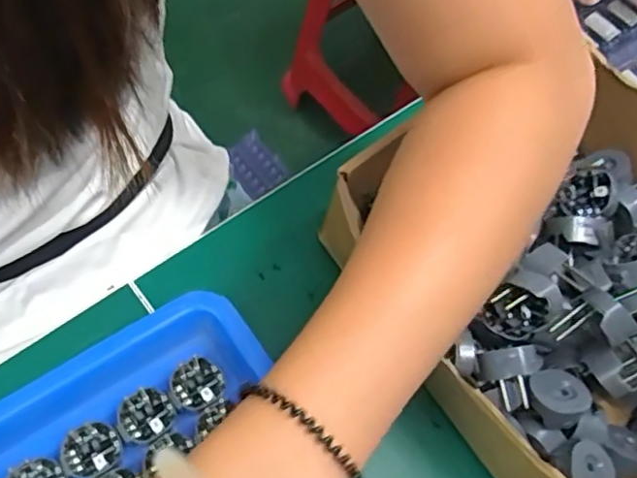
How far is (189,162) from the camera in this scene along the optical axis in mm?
417

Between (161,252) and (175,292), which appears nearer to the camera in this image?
(175,292)

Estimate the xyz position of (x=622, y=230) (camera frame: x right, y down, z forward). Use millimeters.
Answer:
(156, -3, 344)

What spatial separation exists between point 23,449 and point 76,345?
6.7cm

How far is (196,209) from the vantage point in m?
0.414

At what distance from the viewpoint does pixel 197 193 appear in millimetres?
416

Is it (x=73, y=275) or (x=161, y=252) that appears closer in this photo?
(x=73, y=275)

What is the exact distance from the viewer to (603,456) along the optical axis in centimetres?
29.5

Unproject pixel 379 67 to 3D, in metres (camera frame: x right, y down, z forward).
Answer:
(0.096, -0.290, 1.107)

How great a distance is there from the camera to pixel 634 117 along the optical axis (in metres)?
0.371

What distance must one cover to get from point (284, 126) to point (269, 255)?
0.988m

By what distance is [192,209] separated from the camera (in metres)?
0.413

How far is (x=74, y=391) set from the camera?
0.290 m

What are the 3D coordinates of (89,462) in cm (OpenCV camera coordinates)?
(-11.1, 10.8, 28.1)

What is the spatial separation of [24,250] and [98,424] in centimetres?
10.2

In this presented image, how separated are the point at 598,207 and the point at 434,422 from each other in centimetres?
14.0

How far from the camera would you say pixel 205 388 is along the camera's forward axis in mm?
305

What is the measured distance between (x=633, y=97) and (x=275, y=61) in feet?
3.389

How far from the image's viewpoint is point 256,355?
0.991 feet

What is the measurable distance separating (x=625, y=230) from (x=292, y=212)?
17.8 cm
